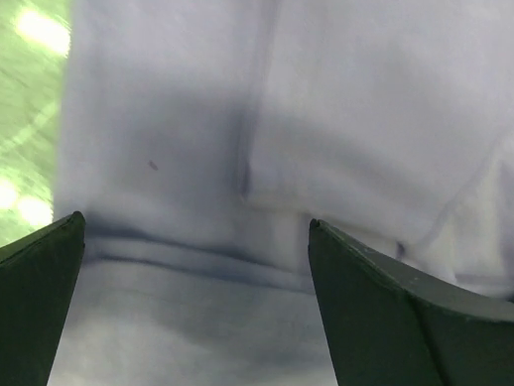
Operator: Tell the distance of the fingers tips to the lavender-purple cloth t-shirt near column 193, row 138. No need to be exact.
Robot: ~4 cm.
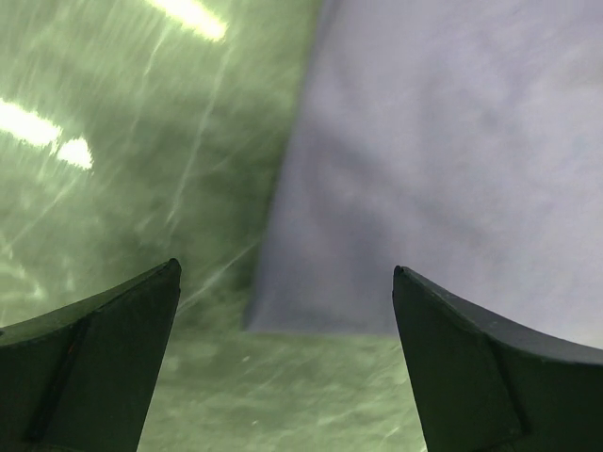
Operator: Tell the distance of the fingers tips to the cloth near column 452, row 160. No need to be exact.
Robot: ~10 cm.
